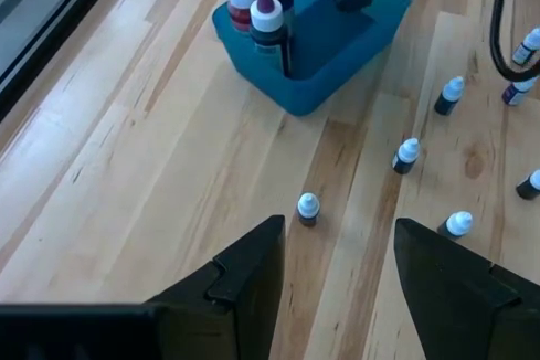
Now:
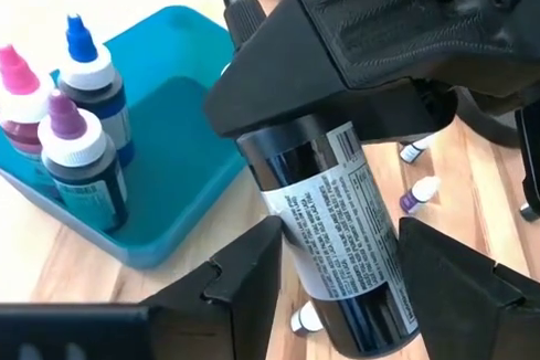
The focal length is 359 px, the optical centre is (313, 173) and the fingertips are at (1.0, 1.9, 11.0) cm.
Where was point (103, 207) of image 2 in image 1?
[277, 67]
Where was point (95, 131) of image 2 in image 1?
[278, 10]
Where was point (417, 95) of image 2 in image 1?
out of view
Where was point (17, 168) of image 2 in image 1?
[232, 43]
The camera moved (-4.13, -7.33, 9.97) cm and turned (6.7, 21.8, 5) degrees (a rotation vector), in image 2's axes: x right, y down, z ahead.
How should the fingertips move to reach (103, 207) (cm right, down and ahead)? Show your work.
Same point in image 1: (277, 67)
Lens distortion: small
Without the rotation = (277, 67) rotated by (-6.7, -21.8, -5) degrees = (121, 112)
Shift in y = 112 - 207 = -95 px
Pixels from centre = 112 - 173 = -61 px
Depth = (focal length · move down - pixels from centre · move ahead) / shift = (359 · (-7.33) - (-61) · 9.97) / (-95) = (-2631.47 - (-608.17)) / (-95) = -2023.3 / (-95) = 21.3 cm
Right of the camera = (x - centre x) · depth / focal length = (103 - 313) · 21.3 / 359 = -12.5 cm
Down from the camera = (y - centre y) · depth / focal length = (207 - 173) · 21.3 / 359 = 2.0 cm
From the fingertips = (right, down, depth) - fingertips = (-12.5, 2.0, 21.3) - (1.0, 1.9, 11.0) = (-13.5, 0.1, 10.3) cm
Would the fingertips close on that exact spot? no
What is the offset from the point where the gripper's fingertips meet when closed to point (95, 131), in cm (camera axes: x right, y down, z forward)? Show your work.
Same point in image 1: (278, 10)
Lens distortion: small
Without the rotation = (278, 10) rotated by (-6.7, -21.8, -5) degrees = (118, 52)
Shift in y = 52 - 131 = -79 px
Pixels from centre = 52 - 173 = -121 px
Depth = (focal length · move down - pixels from centre · move ahead) / shift = (359 · (-7.33) - (-121) · 9.97) / (-79) = (-2631.47 - (-1206.37)) / (-79) = -1425.1 / (-79) = 18.0 cm
Right of the camera ≈ -11.1 cm
Down from the camera ≈ -2.1 cm
From the fingertips = (right, down, depth) - fingertips = (-11.1, -2.1, 18.0) - (1.0, 1.9, 11.0) = (-12.1, -4.0, 7.0) cm
Would the fingertips close on that exact spot? no
